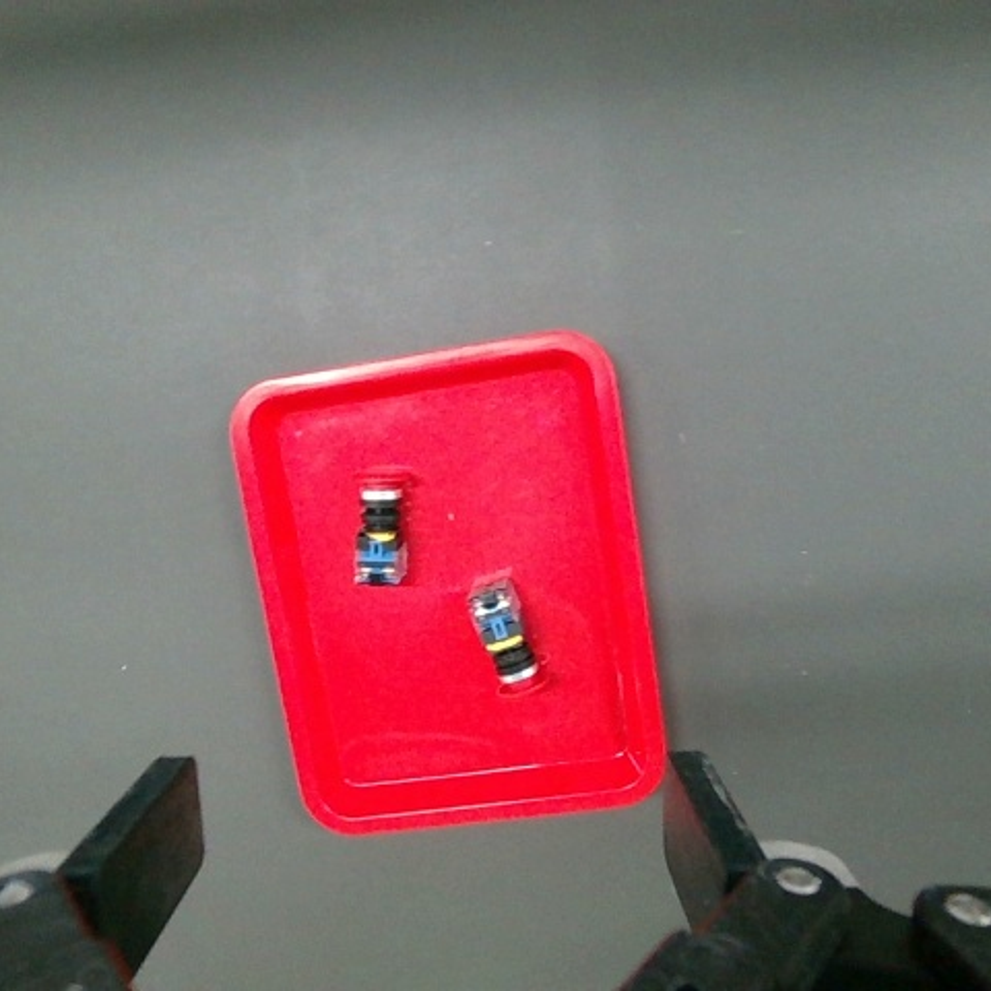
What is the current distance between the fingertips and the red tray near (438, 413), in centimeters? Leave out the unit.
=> 42.1
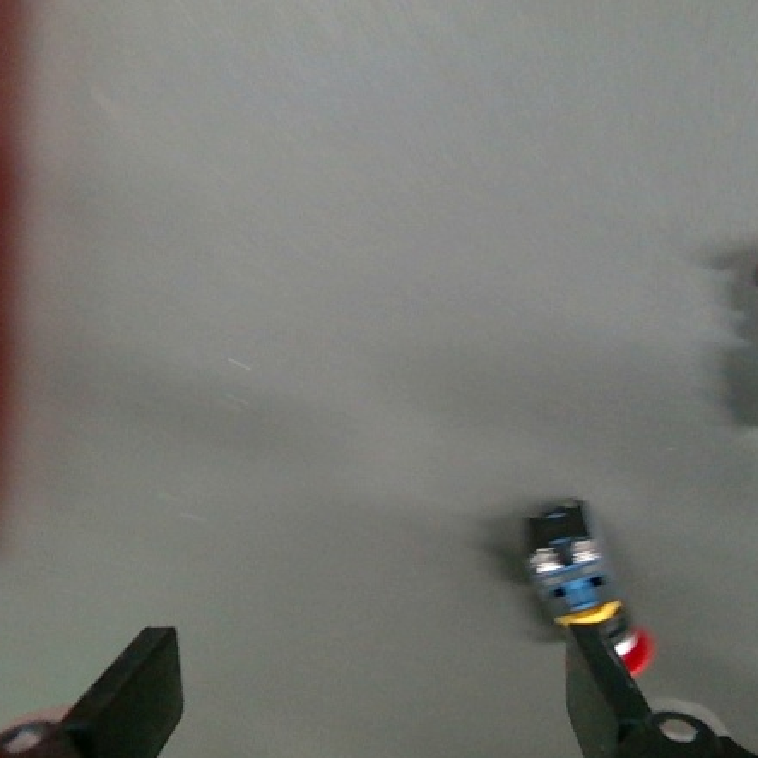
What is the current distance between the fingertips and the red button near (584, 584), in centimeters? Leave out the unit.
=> 14.6
